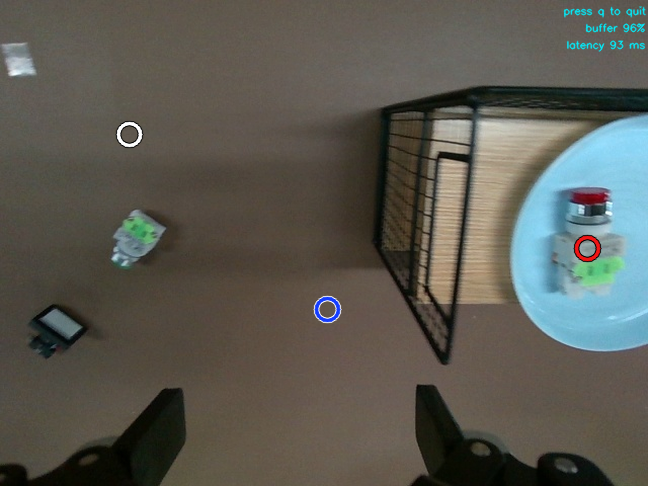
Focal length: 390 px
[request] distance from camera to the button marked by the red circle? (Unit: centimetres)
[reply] 29.7 centimetres
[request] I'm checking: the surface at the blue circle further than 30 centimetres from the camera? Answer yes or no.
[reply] Yes
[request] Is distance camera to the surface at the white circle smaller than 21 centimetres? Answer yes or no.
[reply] No
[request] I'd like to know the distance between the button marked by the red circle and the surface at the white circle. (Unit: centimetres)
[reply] 44.6 centimetres
